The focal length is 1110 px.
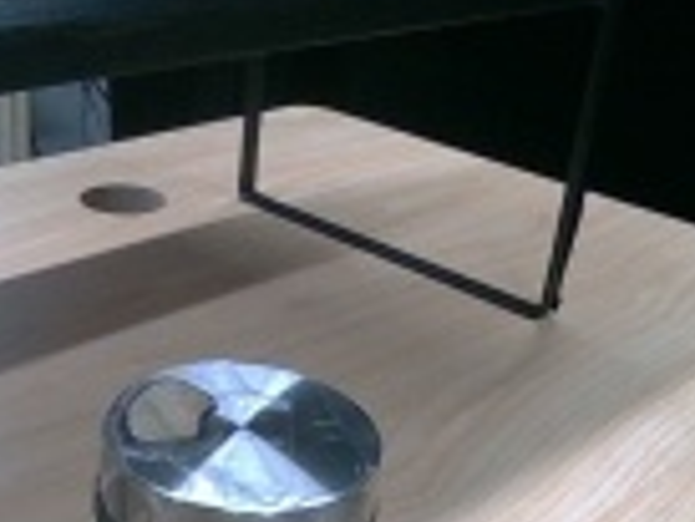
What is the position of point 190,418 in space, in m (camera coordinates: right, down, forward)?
(-0.034, 0.034, 0.236)

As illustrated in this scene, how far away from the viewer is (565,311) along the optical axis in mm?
608

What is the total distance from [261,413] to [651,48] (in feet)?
3.93

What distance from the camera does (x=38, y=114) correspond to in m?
2.00

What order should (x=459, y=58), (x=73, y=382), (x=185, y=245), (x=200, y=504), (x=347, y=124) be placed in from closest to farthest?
(x=200, y=504)
(x=73, y=382)
(x=185, y=245)
(x=347, y=124)
(x=459, y=58)

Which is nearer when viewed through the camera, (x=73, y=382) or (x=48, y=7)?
(x=48, y=7)

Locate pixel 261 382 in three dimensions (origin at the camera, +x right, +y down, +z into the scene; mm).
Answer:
(-20, 28, 253)

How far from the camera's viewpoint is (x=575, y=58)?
139.5 centimetres

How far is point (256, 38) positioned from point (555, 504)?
0.683ft

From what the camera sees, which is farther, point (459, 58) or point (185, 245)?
point (459, 58)

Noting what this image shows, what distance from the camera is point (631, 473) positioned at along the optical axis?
46.1 cm

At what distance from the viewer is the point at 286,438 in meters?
0.23

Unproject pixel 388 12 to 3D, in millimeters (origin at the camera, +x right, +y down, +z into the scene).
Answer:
(13, -90, 421)

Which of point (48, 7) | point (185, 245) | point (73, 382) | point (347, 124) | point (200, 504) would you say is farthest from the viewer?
point (347, 124)

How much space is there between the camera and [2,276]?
0.56m

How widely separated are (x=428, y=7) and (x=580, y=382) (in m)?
0.20

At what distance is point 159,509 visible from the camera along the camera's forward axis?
21.3 centimetres

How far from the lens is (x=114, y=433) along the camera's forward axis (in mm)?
227

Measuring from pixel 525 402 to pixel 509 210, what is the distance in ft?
0.90

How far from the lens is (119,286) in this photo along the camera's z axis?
1.882 feet

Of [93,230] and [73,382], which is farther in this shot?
[93,230]

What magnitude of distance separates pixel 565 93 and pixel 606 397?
3.061 ft

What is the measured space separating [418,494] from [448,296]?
0.653 ft
